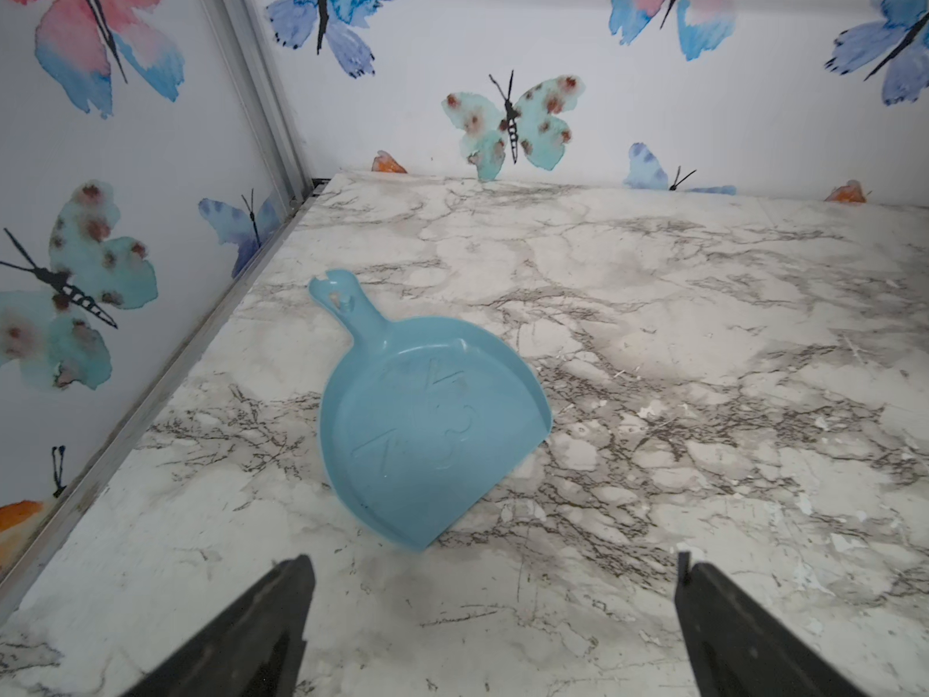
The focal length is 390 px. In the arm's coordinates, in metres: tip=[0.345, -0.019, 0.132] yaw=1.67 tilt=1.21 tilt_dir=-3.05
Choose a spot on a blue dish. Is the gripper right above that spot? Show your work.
Blue dish: at (429, 421)
Going straight down, the gripper lands at: (485, 656)
Error right in the picture ≈ -0.038 m
Error up in the picture ≈ 0.119 m
Picture right, in the arm's axes = (cos(yaw), sin(yaw)) = (cos(1.67), sin(1.67)) = (-0.099, 0.995)
Picture up, in the arm's axes = (-sin(yaw), cos(yaw)) = (-0.995, -0.099)
Move = error right × picture right + error up × picture up = -0.038 × (-0.099, 0.995) + 0.119 × (-0.995, -0.099) = (-0.115, -0.050) m
Goal = tip + move = (0.345, -0.019) + (-0.115, -0.050) = (0.230, -0.069) m
Distance to move = √((-0.115)² + (-0.050)²) = 0.125 m
Lined up (within 0.02 m)? 0.125 ≥ 0.02, so no
